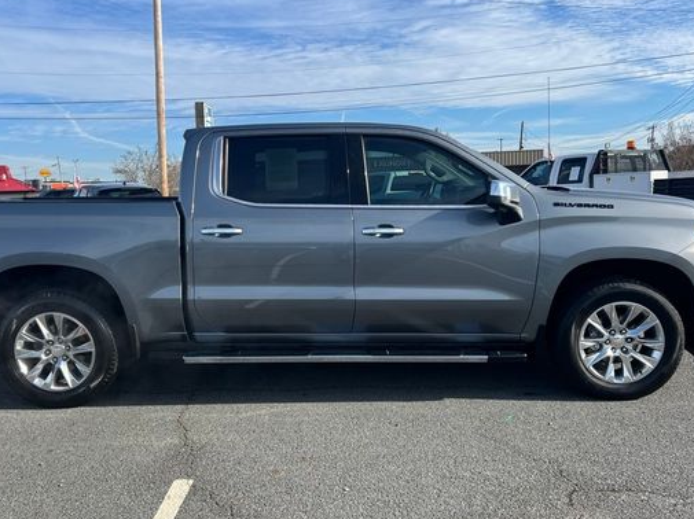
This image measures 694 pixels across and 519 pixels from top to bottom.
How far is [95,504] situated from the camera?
350 centimetres

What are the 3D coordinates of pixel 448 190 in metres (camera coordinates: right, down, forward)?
(0.71, -0.49, 4.99)

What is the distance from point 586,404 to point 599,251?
3.49 ft

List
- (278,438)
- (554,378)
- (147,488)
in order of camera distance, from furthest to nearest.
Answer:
1. (554,378)
2. (278,438)
3. (147,488)

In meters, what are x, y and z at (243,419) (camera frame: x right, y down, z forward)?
(-0.69, 1.07, 4.70)

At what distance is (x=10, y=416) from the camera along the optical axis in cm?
479

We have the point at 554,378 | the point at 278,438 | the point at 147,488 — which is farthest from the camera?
the point at 554,378

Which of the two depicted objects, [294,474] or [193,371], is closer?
[294,474]

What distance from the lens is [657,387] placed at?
16.5 feet

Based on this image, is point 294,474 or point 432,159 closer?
point 294,474

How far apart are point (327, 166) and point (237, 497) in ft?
7.80

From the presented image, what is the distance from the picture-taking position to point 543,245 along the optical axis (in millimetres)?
4885

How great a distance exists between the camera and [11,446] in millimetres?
4250

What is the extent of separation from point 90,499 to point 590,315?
3405 mm

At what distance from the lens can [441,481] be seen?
148 inches

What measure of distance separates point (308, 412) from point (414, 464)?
3.52ft

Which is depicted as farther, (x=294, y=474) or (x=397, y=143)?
(x=397, y=143)

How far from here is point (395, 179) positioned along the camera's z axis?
4996mm

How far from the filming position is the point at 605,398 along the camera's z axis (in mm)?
5032

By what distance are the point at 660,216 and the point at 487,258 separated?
4.04 feet

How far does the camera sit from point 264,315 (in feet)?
16.0

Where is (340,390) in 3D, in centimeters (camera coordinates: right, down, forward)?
(-5, 99, 530)

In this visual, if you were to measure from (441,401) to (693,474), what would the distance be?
168cm
